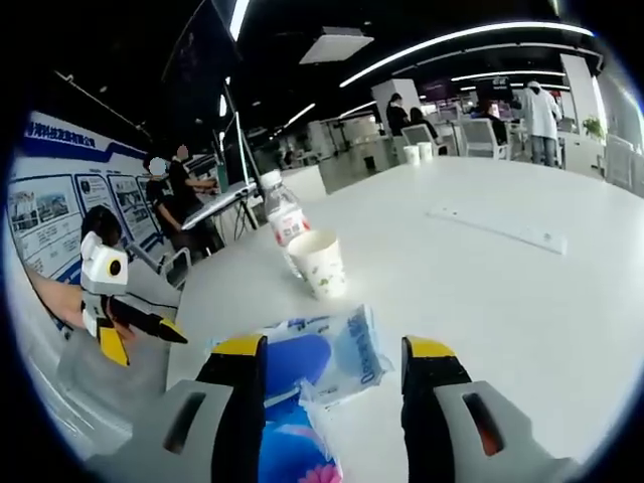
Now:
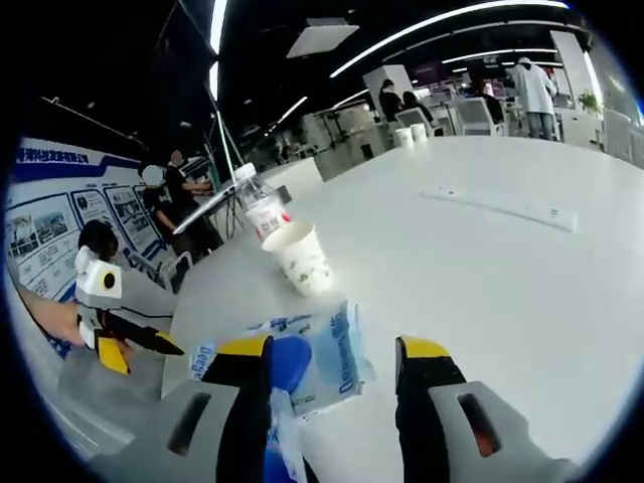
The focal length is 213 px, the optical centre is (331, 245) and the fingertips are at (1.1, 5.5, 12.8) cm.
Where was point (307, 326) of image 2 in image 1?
[326, 326]
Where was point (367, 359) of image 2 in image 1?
[384, 355]
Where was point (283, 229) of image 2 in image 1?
[305, 237]
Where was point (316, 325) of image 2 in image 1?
[335, 325]
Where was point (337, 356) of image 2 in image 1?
[356, 353]
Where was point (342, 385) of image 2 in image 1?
[363, 377]
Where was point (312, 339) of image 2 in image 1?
[331, 338]
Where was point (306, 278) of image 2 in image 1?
[326, 282]
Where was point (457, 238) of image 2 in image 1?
[460, 255]
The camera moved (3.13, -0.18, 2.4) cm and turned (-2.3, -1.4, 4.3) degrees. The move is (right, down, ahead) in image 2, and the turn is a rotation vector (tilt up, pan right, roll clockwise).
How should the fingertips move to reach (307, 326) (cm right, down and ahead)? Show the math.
Same point in image 1: (326, 326)
Lens distortion: small
Corrected for the turn = (326, 326) rotated by (2.3, 1.4, -4.3) degrees = (337, 316)
Shift in x = 337 - 307 = 30 px
Pixels from centre = 337 - 331 = 6 px
Depth = (focal length * move right - pixels from centre * move ahead) / shift = (213 * 3.13 - 6 * 2.4) / 30 = (666.69 - 14.4) / 30 = 652.29 / 30 = 21.7 cm
Right of the camera: about -2.7 cm
Down from the camera: about 8.8 cm
Offset = (right, down, depth) - fingertips = (-2.7, 8.8, 21.7) - (1.1, 5.5, 12.8) = (-3.8, 3.3, 8.9) cm
Between the fingers? no
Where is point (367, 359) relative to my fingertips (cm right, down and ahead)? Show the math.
Same point in image 1: (384, 355)
Lens distortion: too large to triangulate
Depth by eye: about 14.8 cm
Right of the camera: about 2.8 cm
Down from the camera: about 8.9 cm
Offset = (right, down, depth) - fingertips = (2.8, 8.9, 14.8) - (1.1, 5.5, 12.8) = (1.7, 3.4, 2.0) cm
Between the fingers? no
